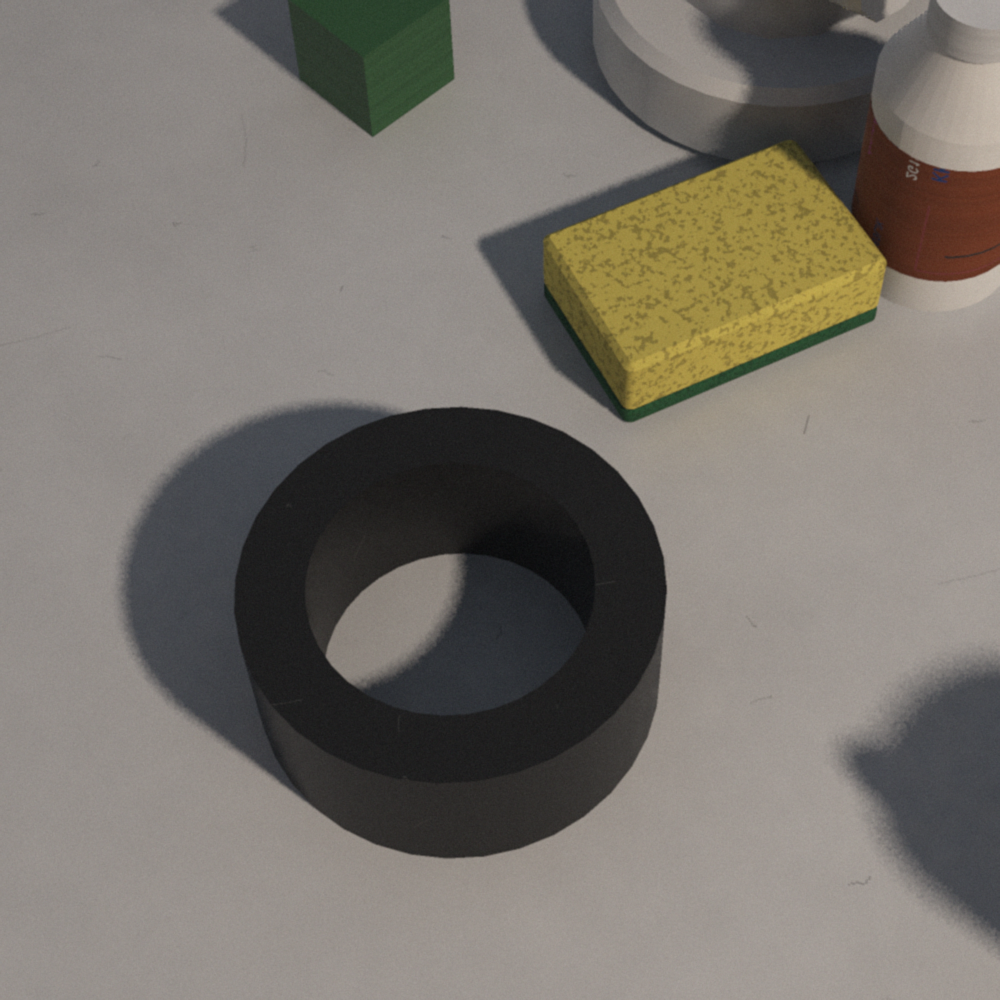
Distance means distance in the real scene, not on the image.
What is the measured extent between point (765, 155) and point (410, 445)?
16.1 centimetres

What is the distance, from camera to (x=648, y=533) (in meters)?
0.544

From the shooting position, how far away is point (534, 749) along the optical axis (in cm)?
51.1

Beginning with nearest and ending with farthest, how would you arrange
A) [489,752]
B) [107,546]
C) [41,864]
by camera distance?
[489,752] < [41,864] < [107,546]

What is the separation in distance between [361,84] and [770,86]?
13.2cm

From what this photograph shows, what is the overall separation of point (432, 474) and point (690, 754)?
104 mm

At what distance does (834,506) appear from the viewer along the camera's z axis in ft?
1.979

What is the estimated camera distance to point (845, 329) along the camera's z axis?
634mm

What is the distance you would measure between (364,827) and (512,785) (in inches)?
2.02

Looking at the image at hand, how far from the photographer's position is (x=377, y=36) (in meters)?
0.658

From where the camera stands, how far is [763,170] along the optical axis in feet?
2.083

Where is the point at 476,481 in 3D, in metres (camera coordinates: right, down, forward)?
(-0.006, -0.005, 0.564)

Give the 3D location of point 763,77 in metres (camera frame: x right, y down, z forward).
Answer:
(0.083, -0.133, 0.648)

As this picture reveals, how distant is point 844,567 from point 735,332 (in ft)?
0.250

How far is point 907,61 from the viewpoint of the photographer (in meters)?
0.579

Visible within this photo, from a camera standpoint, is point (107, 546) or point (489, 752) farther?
point (107, 546)

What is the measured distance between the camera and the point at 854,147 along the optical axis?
669 mm

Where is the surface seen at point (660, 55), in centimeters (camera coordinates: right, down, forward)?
(5.1, -14.2, 65.5)

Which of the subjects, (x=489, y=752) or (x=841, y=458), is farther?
(x=841, y=458)

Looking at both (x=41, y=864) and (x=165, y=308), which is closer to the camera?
(x=41, y=864)

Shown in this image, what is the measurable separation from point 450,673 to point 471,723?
6.3 cm

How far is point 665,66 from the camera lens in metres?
0.654

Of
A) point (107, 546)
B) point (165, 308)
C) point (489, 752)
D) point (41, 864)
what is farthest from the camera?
point (165, 308)
